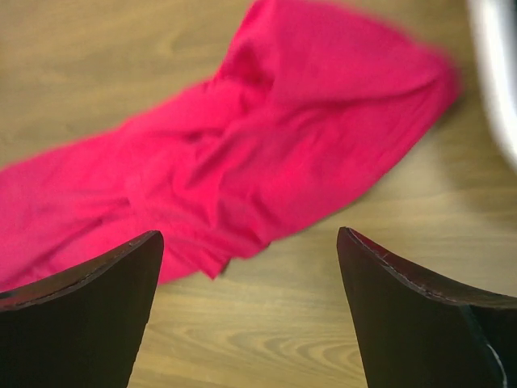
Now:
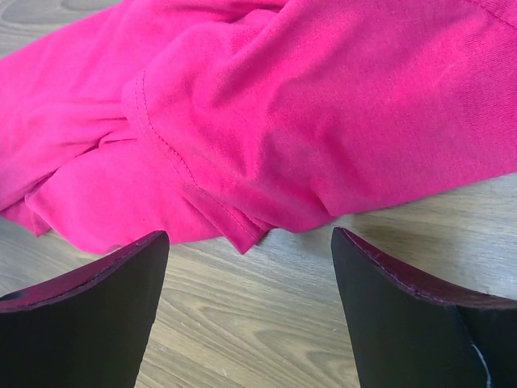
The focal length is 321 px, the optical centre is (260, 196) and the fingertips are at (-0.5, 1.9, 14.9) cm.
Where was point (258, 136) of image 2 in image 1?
[214, 203]
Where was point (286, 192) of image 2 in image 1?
[235, 234]
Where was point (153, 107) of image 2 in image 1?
[148, 192]
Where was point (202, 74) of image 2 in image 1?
[178, 171]
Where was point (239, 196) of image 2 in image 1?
[206, 240]
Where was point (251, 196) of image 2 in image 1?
[214, 239]
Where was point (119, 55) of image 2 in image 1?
[117, 161]
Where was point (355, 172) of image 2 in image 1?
[273, 215]
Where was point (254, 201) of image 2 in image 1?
[216, 243]
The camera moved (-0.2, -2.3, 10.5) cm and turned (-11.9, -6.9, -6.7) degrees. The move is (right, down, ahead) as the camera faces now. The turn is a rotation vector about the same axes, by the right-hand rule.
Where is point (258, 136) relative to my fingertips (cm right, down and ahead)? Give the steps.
Same point in image 1: (214, 203)
Lens distortion: small
Without the rotation = (214, 203) rotated by (11.9, 6.9, 6.7) degrees = (256, 133)
Parallax in y = 133 - 136 = -3 px, too small to triangulate
Depth by eye ≈ 14.7 cm
Right of the camera = (x - centre x) * depth / focal length = (258 - 260) * 14.7 / 321 = -0.1 cm
Down from the camera = (y - centre y) * depth / focal length = (136 - 196) * 14.7 / 321 = -2.7 cm
From the fingertips = (right, down, depth) - fingertips = (-0.1, -2.7, 14.7) - (-0.5, 1.9, 14.9) = (0.4, -4.6, -0.2) cm
Would the fingertips close on that exact spot? no
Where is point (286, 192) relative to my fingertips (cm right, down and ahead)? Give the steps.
Same point in image 1: (235, 234)
Lens distortion: small
Without the rotation = (235, 234) rotated by (11.9, 6.9, 6.7) degrees = (273, 166)
Parallax in y = 166 - 192 = -26 px
Pixels from centre = 166 - 196 = -30 px
Depth = (focal length * move down - pixels from centre * move ahead) / parallax = (321 * (-2.3) - (-30) * 10.5) / (-26) = (-738.3 - (-315)) / (-26) = -423.3 / (-26) = 16.3 cm
Right of the camera = (x - centre x) * depth / focal length = (286 - 260) * 16.3 / 321 = 1.3 cm
Down from the camera = (y - centre y) * depth / focal length = (192 - 196) * 16.3 / 321 = -0.2 cm
From the fingertips = (right, down, depth) - fingertips = (1.3, -0.2, 16.3) - (-0.5, 1.9, 14.9) = (1.8, -2.1, 1.4) cm
Would the fingertips close on that exact spot? no
